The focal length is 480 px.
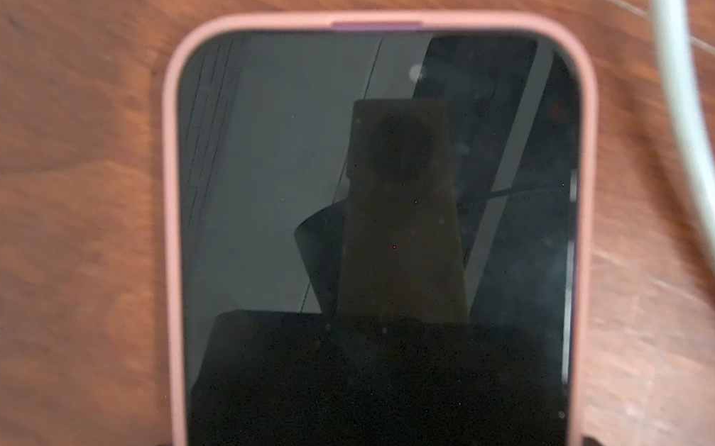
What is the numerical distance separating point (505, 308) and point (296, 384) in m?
0.04

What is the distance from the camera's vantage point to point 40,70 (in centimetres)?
9.3

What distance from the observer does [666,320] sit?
0.09 meters

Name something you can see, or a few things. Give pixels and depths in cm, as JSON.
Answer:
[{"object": "phone", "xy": [372, 227], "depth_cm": 8.7}]

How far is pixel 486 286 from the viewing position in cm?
8.7

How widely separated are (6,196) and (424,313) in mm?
85

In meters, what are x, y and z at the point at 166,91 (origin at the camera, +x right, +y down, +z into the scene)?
(-0.035, -0.023, 0.089)

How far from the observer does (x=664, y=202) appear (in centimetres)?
8.8

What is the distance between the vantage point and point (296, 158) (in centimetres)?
8.7

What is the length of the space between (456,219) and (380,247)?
15 mm

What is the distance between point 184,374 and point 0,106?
6.1 cm

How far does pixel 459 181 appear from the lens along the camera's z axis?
0.280 ft

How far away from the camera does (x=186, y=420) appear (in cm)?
9.4

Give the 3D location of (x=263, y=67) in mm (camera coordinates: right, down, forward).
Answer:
(-17, -27, 86)

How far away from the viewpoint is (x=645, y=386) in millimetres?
94
